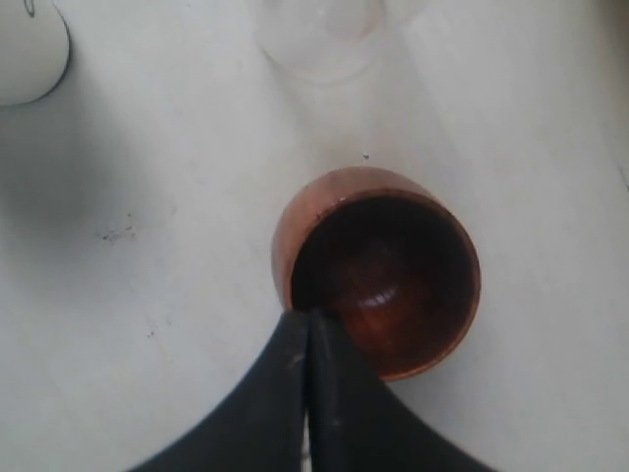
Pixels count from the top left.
Q1. Camera-to-point at (404, 285) range? Use a full sentence.
A1. The distance from the camera to the point at (404, 285) comes out to 21.5 centimeters.

Q2. Which of the two, the point at (415, 134) or the point at (367, 442), is further from the camera? Use a full sentence.
A2. Of the point at (415, 134) and the point at (367, 442), the more remote from the camera is the point at (415, 134).

Q3. What distance is the point at (512, 232) from the camera at? Use a full sentence.
A3. From where the picture was taken, the point at (512, 232) is about 23.9 centimeters away.

Q4. Give me the depth of the point at (454, 420). Use a full sentence.
A4. From the look of it, the point at (454, 420) is 25.1 centimeters from the camera.

Q5. Find the distance between the point at (197, 80) and the camera. Use a full sentence.
A5. The point at (197, 80) lies at roughly 22.1 centimeters from the camera.

Q6. How distant is the point at (367, 442) from the point at (197, 80)? Use a full sentence.
A6. The segment joining the point at (197, 80) and the point at (367, 442) has a length of 19.1 centimeters.

Q7. I want to know how far the point at (530, 333) is from the camera. Use a full sentence.
A7. The point at (530, 333) appears at a camera distance of 24.7 centimeters.

